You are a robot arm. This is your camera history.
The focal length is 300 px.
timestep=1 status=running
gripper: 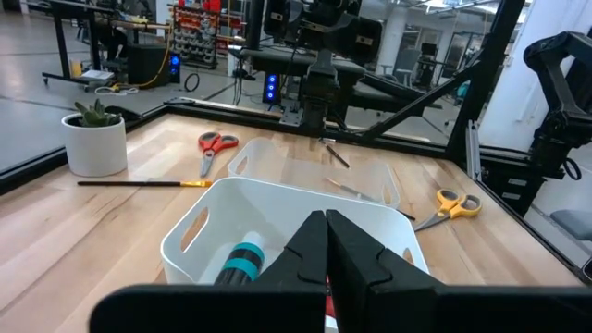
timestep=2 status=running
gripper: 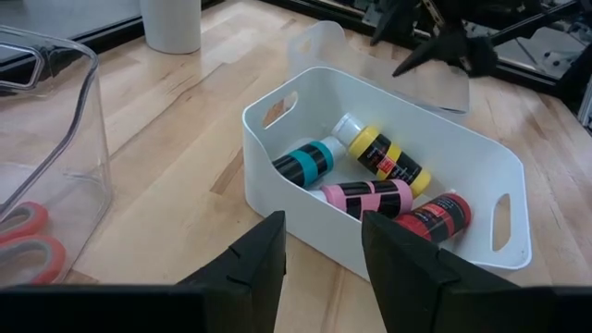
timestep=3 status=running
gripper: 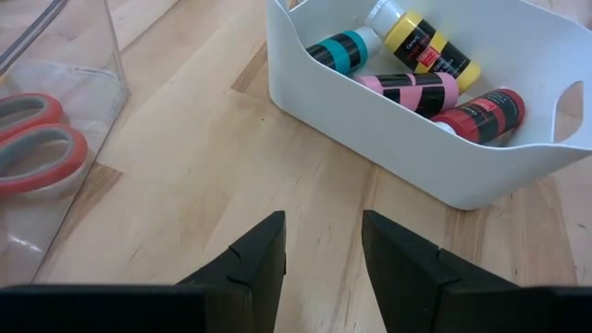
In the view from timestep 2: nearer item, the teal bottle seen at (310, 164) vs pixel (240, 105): The teal bottle seen at (310, 164)
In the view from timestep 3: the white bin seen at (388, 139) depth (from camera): 18.2 cm
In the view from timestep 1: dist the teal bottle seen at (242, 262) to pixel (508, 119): 394.7 cm
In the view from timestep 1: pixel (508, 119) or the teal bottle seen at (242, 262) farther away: Pixel (508, 119)
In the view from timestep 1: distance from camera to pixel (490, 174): 73.2 cm
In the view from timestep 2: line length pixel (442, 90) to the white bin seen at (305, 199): 41.6 cm
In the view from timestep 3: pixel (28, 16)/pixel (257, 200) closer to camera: Pixel (257, 200)
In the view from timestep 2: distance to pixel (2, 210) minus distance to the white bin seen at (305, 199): -7.9 cm
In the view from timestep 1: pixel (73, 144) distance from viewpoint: 40.1 cm
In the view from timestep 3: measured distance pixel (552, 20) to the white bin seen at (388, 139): 14.7 cm
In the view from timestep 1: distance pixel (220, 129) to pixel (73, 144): 32.6 cm
